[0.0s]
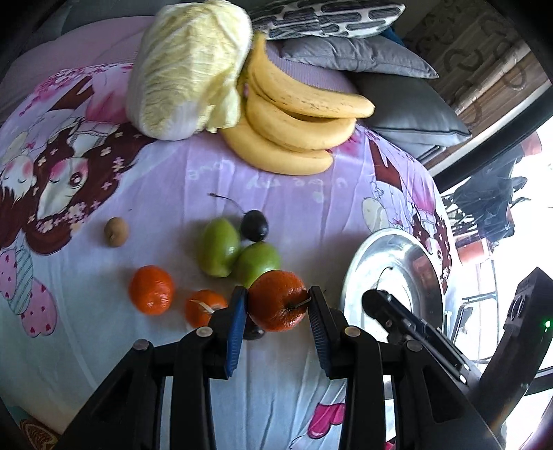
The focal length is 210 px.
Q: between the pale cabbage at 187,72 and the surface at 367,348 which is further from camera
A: the pale cabbage at 187,72
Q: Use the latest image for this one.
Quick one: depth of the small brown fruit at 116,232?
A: 14.7cm
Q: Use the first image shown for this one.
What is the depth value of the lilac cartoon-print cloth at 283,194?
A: 24.6cm
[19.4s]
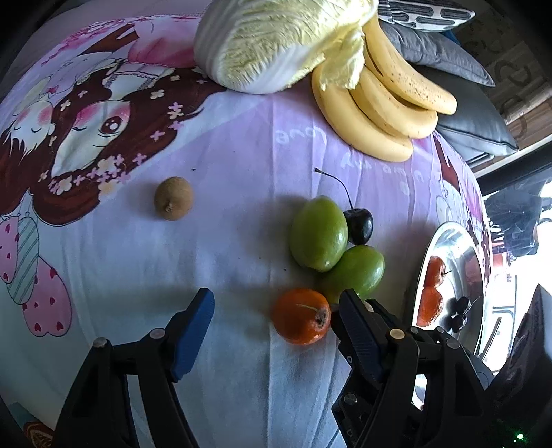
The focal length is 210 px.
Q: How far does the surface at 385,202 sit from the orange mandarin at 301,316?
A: 14.7cm
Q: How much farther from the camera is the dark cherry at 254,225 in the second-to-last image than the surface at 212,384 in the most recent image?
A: 8.6cm
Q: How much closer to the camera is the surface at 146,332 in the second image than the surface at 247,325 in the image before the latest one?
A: 6.2cm
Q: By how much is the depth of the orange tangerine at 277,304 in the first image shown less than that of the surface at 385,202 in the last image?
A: 8.1cm
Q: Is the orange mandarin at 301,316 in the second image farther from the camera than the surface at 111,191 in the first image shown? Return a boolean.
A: false
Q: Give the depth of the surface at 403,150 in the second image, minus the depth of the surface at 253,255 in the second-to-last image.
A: 2.9cm
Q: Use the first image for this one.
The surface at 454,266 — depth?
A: 34.6cm
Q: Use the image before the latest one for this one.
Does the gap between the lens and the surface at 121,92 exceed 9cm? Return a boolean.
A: true
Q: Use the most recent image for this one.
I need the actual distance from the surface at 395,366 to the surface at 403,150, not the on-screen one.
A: 23.7cm
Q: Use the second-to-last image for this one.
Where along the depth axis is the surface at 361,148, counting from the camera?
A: 35.0cm
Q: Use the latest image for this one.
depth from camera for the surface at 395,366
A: 5.4cm
